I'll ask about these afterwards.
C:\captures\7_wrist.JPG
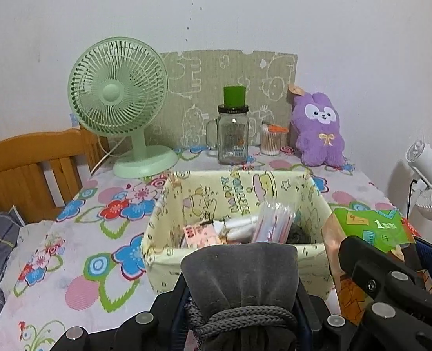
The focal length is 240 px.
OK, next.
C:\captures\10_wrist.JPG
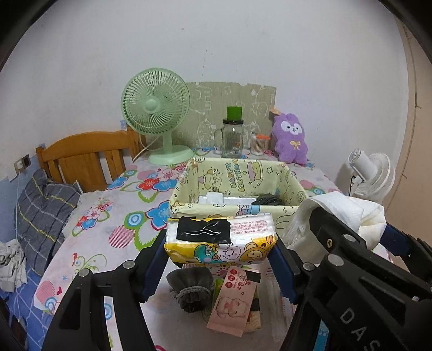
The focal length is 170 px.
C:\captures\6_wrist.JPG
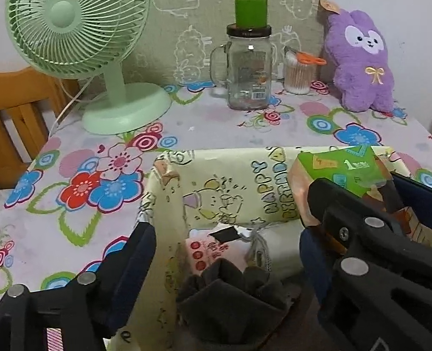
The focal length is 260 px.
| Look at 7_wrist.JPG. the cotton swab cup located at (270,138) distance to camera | 624 millimeters. |
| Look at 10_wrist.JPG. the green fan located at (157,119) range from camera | 429 millimeters. |
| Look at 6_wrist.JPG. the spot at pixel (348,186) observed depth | 112 millimeters. |
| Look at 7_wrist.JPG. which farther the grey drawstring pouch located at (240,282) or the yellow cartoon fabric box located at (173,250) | The yellow cartoon fabric box. |
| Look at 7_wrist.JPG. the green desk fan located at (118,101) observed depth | 432 millimeters. |
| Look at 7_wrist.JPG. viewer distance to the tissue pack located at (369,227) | 107 millimeters. |
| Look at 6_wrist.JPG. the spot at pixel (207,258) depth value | 194 millimeters. |
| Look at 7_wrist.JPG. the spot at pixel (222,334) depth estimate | 67 millimeters. |
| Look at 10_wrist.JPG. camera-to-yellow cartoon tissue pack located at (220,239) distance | 98 millimeters. |
